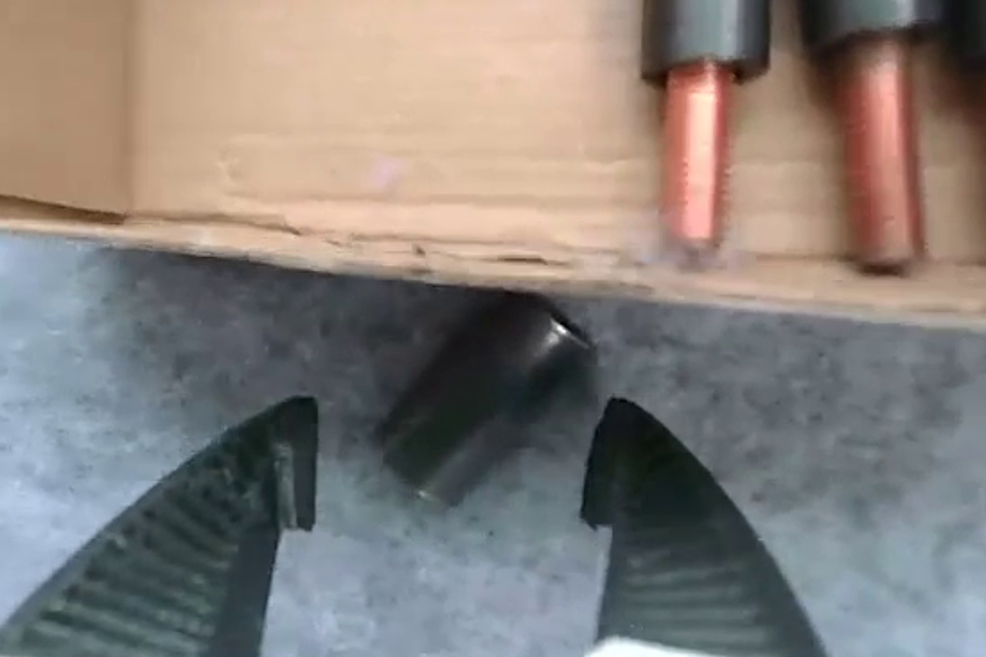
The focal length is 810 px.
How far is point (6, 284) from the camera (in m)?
0.173
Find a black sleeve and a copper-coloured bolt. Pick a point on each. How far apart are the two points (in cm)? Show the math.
Black sleeve: pixel (489, 385), depth ~ 13.7 cm
Copper-coloured bolt: pixel (697, 137), depth ~ 12.5 cm
Gap across the image ~ 5.1 cm
Depth gap = 13.7 - 12.5 = 1.2 cm
Straight-line distance = sqrt(gap across the image**2 + depth gap**2) = sqrt(5.1**2 + 1.2**2) = 5.2 cm
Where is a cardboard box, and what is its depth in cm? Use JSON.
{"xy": [378, 192], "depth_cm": 14.8}
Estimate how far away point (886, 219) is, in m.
0.120
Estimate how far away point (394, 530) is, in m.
0.148
